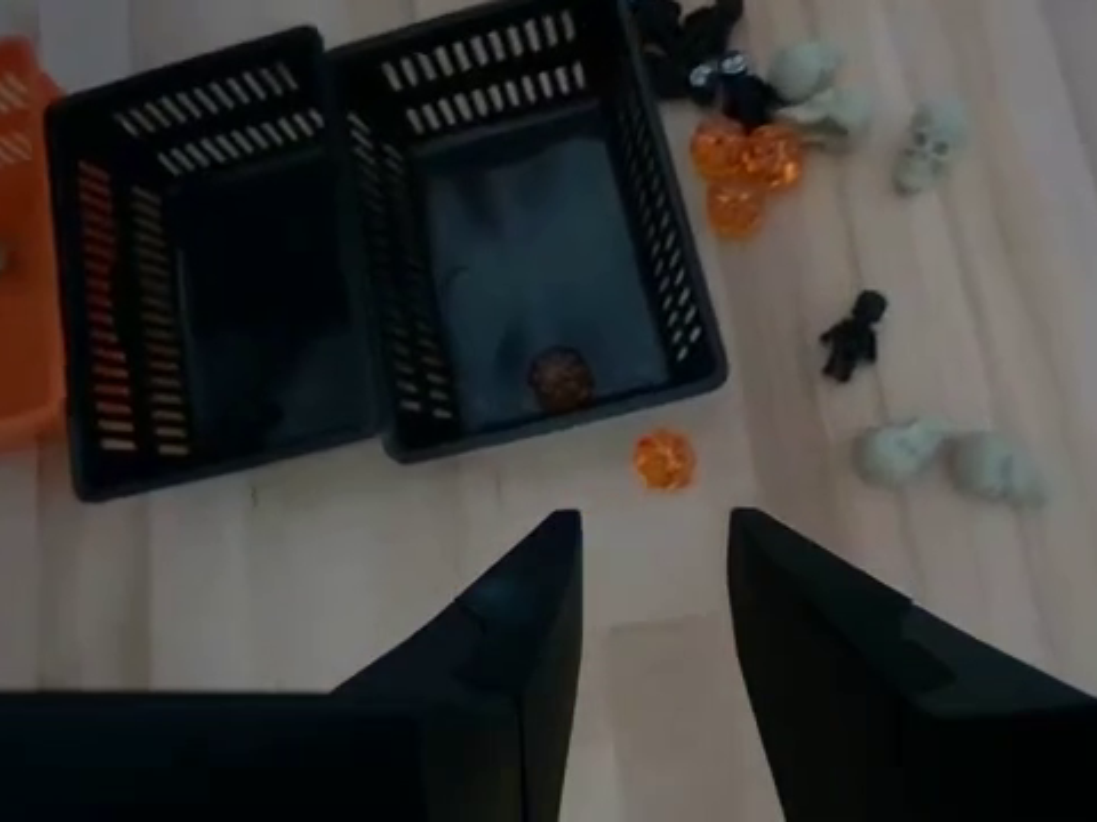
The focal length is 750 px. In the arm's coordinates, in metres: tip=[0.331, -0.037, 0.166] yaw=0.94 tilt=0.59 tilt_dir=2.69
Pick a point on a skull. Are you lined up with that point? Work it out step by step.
Skull: at (935, 144)
Going straight down, the gripper lands at: (663, 566)
Offset right in the image: about 0.106 m
Offset up in the image: about 0.155 m
Image right, in the arm's axes = (cos(yaw), sin(yaw)) = (cos(0.94), sin(0.94)) = (0.590, 0.808)
Image up, in the arm's axes = (-sin(yaw), cos(yaw)) = (-0.808, 0.590)
Move = offset right * image right + offset up * image up = 0.106 * (0.590, 0.808) + 0.155 * (-0.808, 0.590) = (-0.063, 0.177) m
Target = tip + move = (0.331, -0.037) + (-0.063, 0.177) = (0.268, 0.140) m
Distance to move = sqrt((-0.063)^2 + 0.177^2) = 0.188 m
Lined up (within 0.02 m)? 0.188 >= 0.02, so no
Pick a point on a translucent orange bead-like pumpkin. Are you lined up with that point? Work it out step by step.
Translucent orange bead-like pumpkin: at (661, 448)
Going straight down, the gripper lands at: (663, 566)
Offset right in the image: about 0.001 m
Offset up in the image: about 0.041 m
Image right, in the arm's axes = (cos(yaw), sin(yaw)) = (cos(0.94), sin(0.94)) = (0.590, 0.808)
Image up, in the arm's axes = (-sin(yaw), cos(yaw)) = (-0.808, 0.590)
Move = offset right * image right + offset up * image up = 0.001 * (0.590, 0.808) + 0.041 * (-0.808, 0.590) = (-0.033, 0.025) m
Target = tip + move = (0.331, -0.037) + (-0.033, 0.025) = (0.298, -0.012) m
Distance to move = sqrt((-0.033)^2 + 0.025^2) = 0.041 m
Lined up (within 0.02 m)? 0.041 >= 0.02, so no
